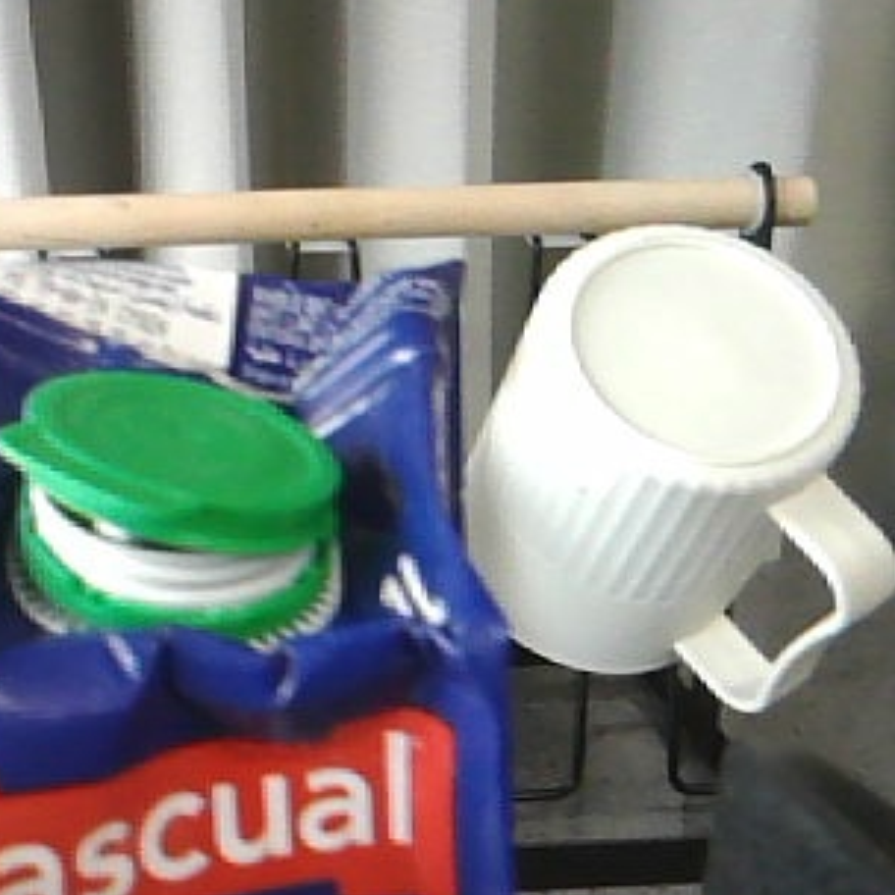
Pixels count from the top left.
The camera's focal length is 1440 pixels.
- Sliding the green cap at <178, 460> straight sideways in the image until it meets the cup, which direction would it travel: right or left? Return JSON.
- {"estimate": "right"}
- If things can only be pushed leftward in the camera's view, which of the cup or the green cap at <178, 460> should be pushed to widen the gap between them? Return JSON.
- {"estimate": "the green cap"}
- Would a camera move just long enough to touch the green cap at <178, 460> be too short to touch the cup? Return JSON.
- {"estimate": "yes"}
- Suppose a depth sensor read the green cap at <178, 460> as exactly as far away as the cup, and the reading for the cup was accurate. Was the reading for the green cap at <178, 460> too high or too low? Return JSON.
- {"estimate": "too high"}
